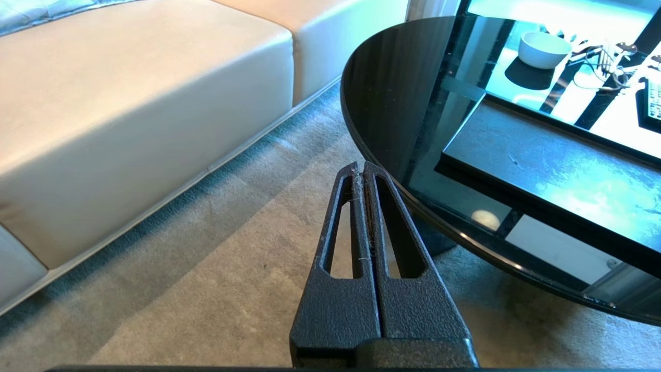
how about the tray located at (546, 161), is it farther than 10 inches from the camera
=> Yes.
Is the separation between the spot at (355, 119) and the camera under 60 inches?
=> Yes.
Give an estimate of the distance between the tray located at (546, 161) and the spot at (254, 137).
=> Around 30.9 inches.
Which is closer to the camera if you compare the spot at (254, 137) and the spot at (166, 25)?
=> The spot at (166, 25), I think.
Tell me how far into the scene the spot at (437, 184) sits, measured from the camera.
=> 20.8 inches.
Give me the depth of the spot at (96, 92).
=> I'd estimate 26.3 inches.
How far off is the spot at (285, 173) from whoever took this picture?
=> 45.5 inches, roughly.
The spot at (285, 173) to the spot at (420, 156), how far?
=> 25.9 inches
